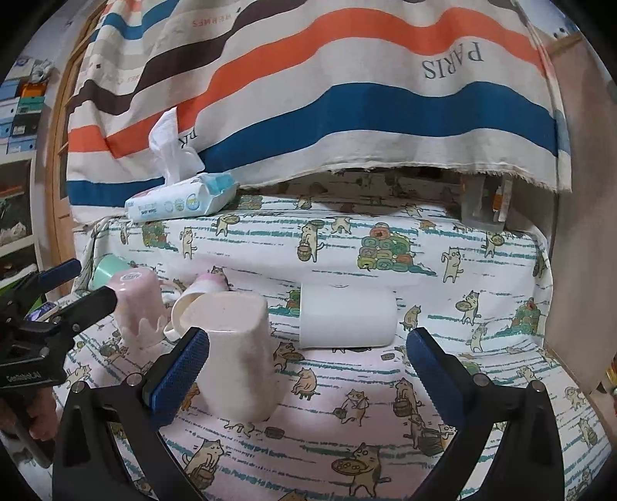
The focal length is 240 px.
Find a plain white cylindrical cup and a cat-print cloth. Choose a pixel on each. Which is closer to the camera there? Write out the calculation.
Plain white cylindrical cup: pixel (337, 317), depth: about 24.7 cm
Cat-print cloth: pixel (356, 427), depth: about 16.6 cm
Depths: 16.6 < 24.7
Closer to the camera: cat-print cloth
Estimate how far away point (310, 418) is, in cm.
17.8
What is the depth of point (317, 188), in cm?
44.8
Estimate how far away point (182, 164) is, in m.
0.362
